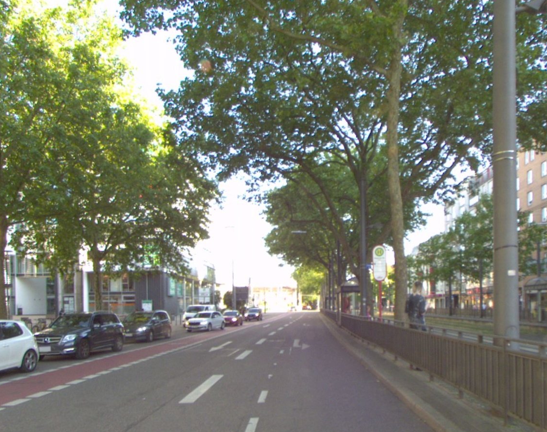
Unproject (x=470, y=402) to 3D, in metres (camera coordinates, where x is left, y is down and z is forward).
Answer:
(-2.63, 2.45, 5.44)

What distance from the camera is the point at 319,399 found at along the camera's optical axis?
740cm

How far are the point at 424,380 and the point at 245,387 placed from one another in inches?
142

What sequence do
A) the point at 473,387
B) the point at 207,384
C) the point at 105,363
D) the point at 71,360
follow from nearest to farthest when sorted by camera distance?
1. the point at 473,387
2. the point at 207,384
3. the point at 105,363
4. the point at 71,360

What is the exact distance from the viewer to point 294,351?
15.7 m

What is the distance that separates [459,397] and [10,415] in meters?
7.21

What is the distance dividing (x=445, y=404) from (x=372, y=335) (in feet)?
22.5

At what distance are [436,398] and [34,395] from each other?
312 inches

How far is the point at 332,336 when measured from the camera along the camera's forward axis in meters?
21.9

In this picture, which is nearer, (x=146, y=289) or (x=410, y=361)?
(x=410, y=361)

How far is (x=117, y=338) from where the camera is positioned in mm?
17015

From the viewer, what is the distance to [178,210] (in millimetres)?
32945

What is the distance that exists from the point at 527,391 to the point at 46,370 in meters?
12.7

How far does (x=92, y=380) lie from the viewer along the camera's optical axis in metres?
10.3

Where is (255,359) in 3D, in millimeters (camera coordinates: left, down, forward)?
(591, 4549, 13462)

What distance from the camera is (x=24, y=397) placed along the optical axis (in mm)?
8364

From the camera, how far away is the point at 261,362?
12.7 m

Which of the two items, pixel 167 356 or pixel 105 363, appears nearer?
pixel 105 363

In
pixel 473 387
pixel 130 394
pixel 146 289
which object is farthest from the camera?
pixel 146 289

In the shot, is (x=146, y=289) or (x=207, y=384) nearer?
(x=207, y=384)

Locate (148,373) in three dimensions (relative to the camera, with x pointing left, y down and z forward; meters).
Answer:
(3.38, 4.18, 11.30)

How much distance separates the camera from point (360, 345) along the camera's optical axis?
49.7ft

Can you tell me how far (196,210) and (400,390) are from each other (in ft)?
93.6
